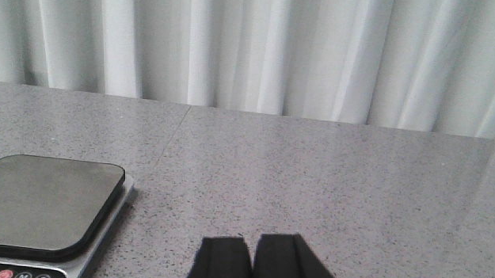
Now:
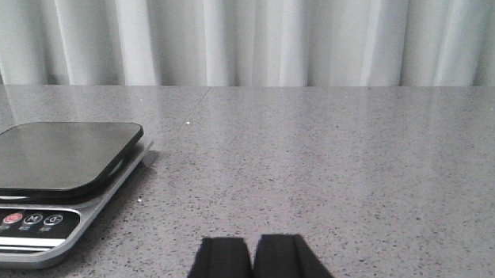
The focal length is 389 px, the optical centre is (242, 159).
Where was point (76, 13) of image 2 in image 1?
[61, 18]
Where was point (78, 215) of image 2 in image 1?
[65, 276]
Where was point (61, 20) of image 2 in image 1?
[44, 23]
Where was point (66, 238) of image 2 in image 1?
out of view
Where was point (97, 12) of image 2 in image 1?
[82, 17]
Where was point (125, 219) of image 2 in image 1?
[105, 273]
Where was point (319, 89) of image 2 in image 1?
[293, 120]
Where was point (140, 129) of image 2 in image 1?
[123, 173]
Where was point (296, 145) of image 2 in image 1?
[266, 192]
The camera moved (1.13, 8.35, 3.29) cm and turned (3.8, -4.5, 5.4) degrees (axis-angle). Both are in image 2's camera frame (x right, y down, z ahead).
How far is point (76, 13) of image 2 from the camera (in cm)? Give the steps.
Match in image 1: (61, 18)
Lens distortion: small
With the camera's turn undone = (61, 18) rotated by (-3.8, 4.5, -5.4) degrees = (90, 66)
Parallax in y = 66 - 13 = 53 px
Pixels from centre = 66 - 159 = -93 px
Depth = (focal length * move down - pixels from centre * move ahead) / parallax = (389 * 8.35 - (-93) * 3.29) / 53 = (3248.15 - (-305.97)) / 53 = 3554.12 / 53 = 67.1 cm
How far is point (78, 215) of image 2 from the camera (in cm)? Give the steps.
Match in image 1: (65, 276)
Lens distortion: small
With the camera's turn undone = (65, 276) rotated by (-3.8, 4.5, -5.4) degrees = (110, 315)
Parallax in y = 315 - 215 = 100 px
Pixels from centre = 315 - 159 = 156 px
Depth = (focal length * move down - pixels from centre * move ahead) / parallax = (389 * 8.35 - 156 * 3.29) / 100 = (3248.15 - 513.24) / 100 = 2734.91 / 100 = 27.3 cm
